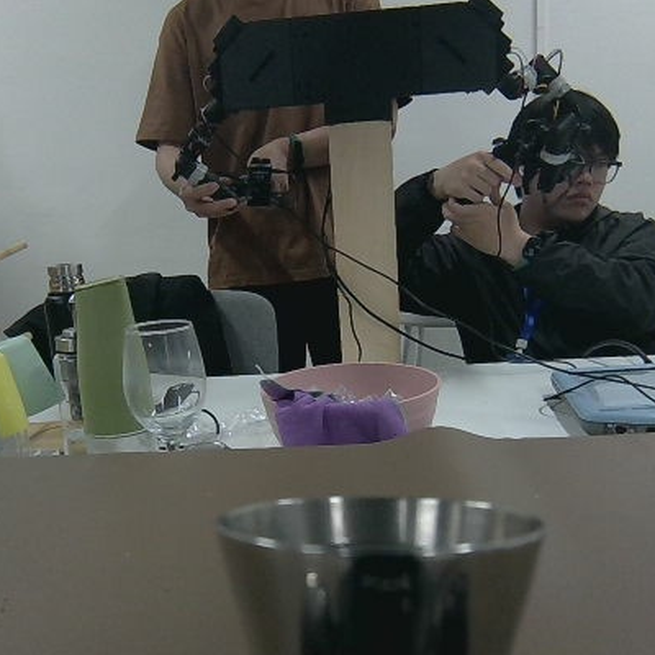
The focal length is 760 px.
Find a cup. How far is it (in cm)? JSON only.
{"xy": [382, 601], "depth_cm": 18.9}
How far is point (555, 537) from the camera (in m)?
0.43
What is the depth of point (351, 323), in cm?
118.3
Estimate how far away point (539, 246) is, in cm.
127.6
